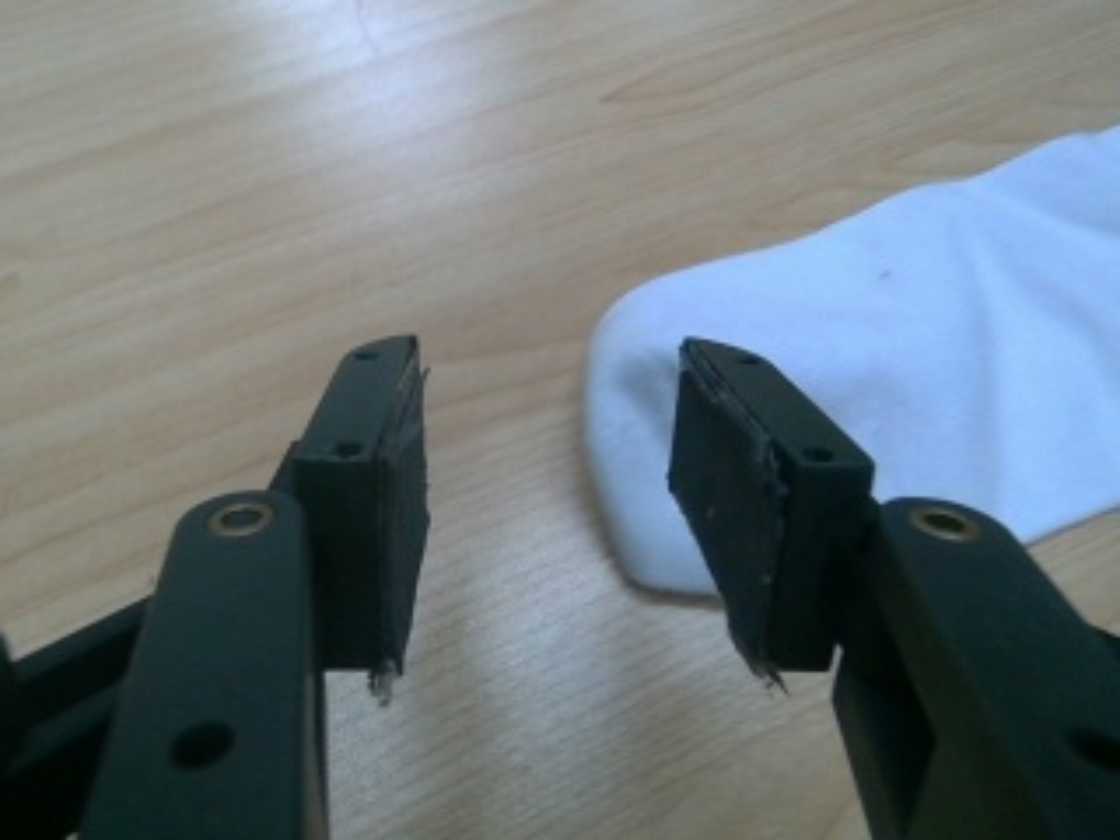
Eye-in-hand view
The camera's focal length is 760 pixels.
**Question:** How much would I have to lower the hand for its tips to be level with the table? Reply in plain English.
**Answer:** To bring its tips level with the table, the hand must descend 4.2 centimeters.

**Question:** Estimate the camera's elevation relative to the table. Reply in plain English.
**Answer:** The camera is 13.3 centimeters above the table.

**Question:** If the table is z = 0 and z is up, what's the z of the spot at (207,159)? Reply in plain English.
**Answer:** Relative to the table, the height of the spot at (207,159) is 0.0 centimeters.

